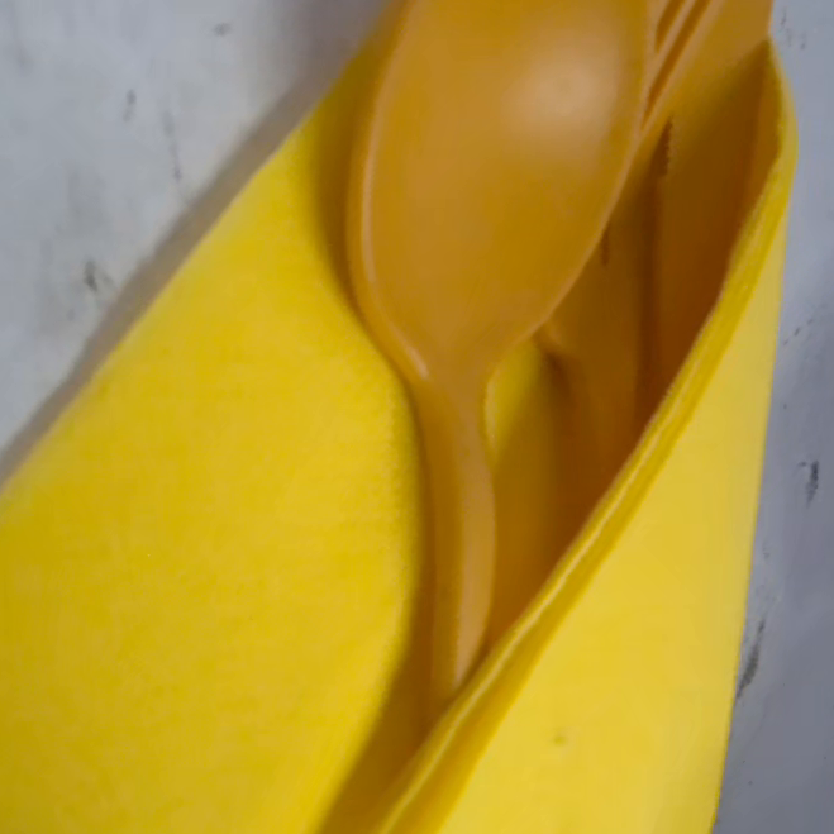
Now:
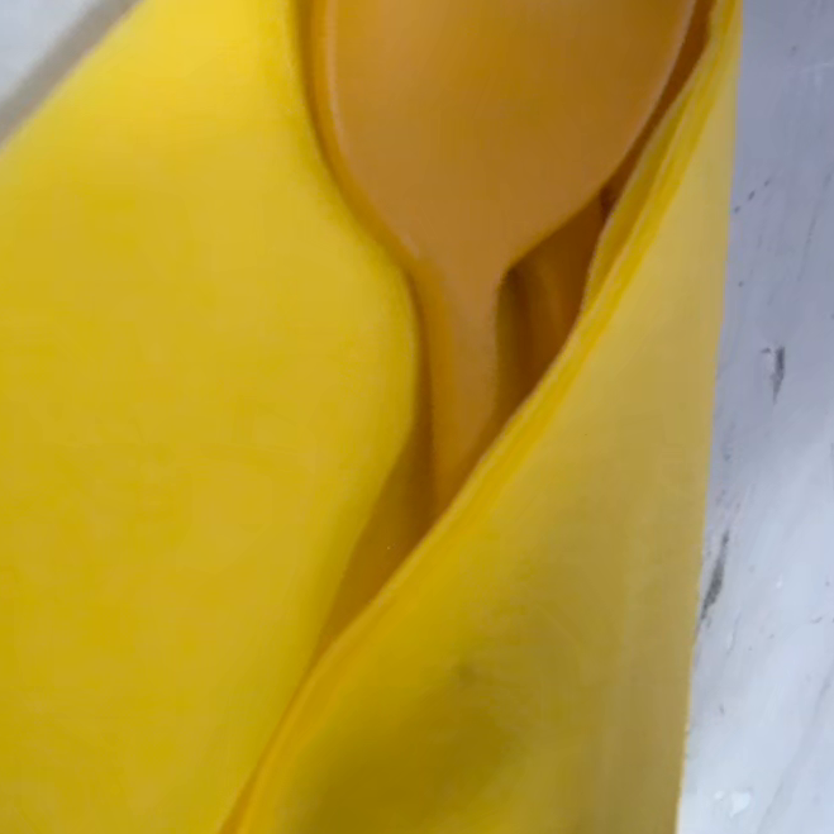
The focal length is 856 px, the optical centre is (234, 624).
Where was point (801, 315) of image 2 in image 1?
out of view
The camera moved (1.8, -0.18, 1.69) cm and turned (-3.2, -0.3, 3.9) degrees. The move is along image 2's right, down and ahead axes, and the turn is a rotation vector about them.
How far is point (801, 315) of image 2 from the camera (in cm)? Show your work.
Match in image 1: out of view, so can't triangulate
Depth by eye ≈ 15.8 cm
